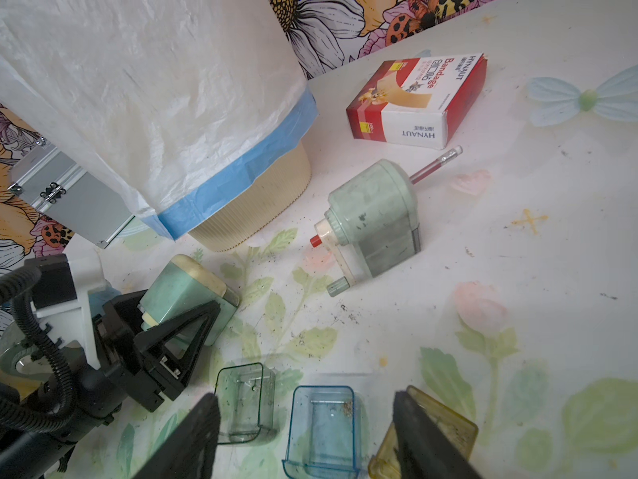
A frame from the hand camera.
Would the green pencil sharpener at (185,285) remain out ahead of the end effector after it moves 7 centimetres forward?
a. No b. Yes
b
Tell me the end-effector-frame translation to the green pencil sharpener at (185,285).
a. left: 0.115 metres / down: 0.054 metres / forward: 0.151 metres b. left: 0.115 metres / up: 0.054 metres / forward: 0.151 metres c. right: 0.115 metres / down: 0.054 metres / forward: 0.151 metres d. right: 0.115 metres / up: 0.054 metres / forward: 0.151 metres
a
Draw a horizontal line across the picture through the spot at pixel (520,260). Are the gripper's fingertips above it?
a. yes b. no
b
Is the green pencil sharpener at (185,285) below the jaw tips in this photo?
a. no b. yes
a
